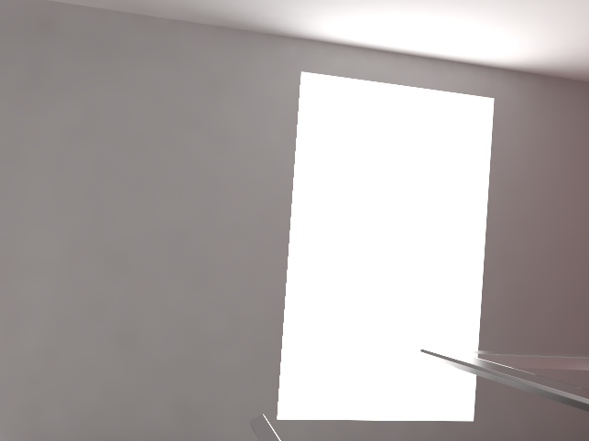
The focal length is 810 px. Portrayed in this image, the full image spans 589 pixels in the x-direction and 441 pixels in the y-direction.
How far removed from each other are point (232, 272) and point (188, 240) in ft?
1.05

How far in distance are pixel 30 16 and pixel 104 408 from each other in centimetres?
222

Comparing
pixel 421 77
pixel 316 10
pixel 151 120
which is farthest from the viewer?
pixel 421 77

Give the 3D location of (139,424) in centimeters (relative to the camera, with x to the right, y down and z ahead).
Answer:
(-88, 117, 465)

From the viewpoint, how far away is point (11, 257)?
451cm

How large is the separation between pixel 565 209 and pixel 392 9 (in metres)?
2.00

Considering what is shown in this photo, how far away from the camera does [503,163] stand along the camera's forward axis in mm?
5262

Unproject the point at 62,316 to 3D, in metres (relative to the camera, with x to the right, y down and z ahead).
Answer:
(-1.28, 0.53, 4.57)

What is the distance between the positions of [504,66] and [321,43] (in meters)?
1.22

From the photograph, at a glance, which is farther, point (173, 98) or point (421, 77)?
point (421, 77)

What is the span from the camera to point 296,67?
16.2 feet

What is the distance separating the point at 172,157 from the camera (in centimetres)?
474

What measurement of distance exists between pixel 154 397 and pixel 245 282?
0.84m

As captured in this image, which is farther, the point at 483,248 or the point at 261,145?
the point at 483,248

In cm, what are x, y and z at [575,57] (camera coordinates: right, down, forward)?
(170, -99, 487)

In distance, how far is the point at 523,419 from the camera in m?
5.24

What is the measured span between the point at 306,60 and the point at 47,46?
1483 millimetres

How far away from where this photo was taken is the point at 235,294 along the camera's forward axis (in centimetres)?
480

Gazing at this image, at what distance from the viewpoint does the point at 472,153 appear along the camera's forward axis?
5501mm

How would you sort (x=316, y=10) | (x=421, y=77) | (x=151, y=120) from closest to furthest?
(x=316, y=10), (x=151, y=120), (x=421, y=77)

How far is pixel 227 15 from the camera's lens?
4602 millimetres

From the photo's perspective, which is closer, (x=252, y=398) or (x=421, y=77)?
(x=252, y=398)

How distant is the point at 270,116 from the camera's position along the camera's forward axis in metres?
4.89
